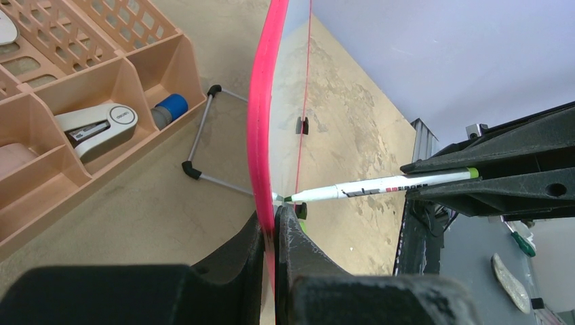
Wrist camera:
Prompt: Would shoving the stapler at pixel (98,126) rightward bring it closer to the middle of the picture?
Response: yes

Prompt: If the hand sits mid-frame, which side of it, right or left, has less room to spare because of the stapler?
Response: left

